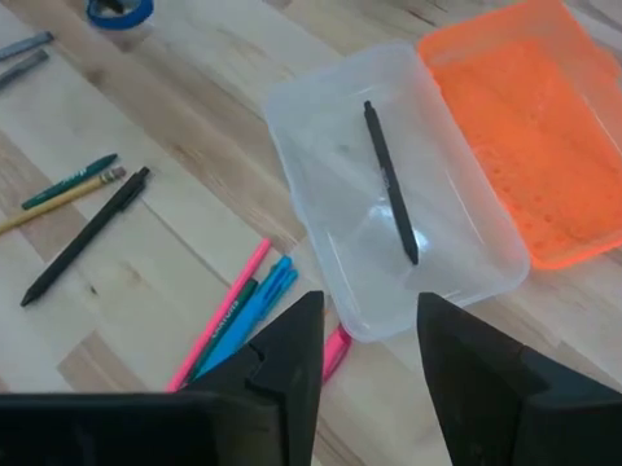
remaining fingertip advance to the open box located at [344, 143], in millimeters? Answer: 263mm from the fingertips.
